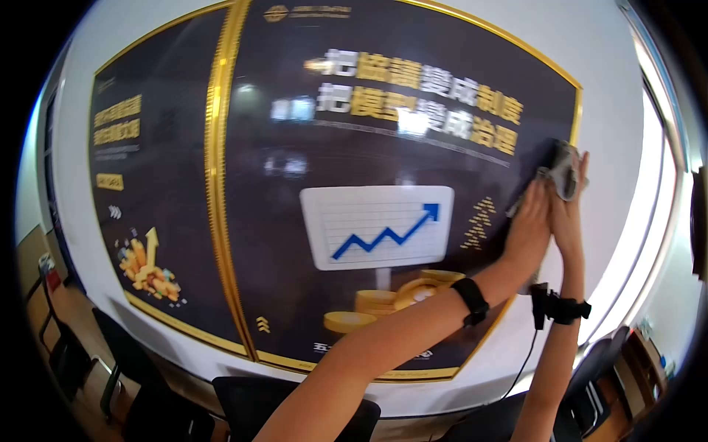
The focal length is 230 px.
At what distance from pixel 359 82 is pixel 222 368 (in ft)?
2.489

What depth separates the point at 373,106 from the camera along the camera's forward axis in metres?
0.217

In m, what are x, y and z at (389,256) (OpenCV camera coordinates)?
(0.036, 0.042, 0.293)

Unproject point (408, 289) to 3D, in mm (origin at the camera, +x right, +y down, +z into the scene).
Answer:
(68, 95, 317)

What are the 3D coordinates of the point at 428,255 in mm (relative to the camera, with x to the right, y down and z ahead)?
(89, 41, 291)

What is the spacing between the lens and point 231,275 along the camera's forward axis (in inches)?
12.22

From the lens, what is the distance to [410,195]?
261 mm

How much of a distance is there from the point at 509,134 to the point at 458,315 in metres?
0.224

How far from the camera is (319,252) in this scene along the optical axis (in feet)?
0.950

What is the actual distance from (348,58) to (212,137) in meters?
0.189

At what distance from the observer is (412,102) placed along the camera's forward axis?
21.3 centimetres

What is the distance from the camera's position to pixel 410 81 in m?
0.203

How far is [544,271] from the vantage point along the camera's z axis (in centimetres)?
27.3

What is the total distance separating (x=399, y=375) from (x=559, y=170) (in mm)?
497

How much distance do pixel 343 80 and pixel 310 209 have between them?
154mm

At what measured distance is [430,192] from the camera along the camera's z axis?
259 millimetres

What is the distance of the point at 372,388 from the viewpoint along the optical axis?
44.0 cm
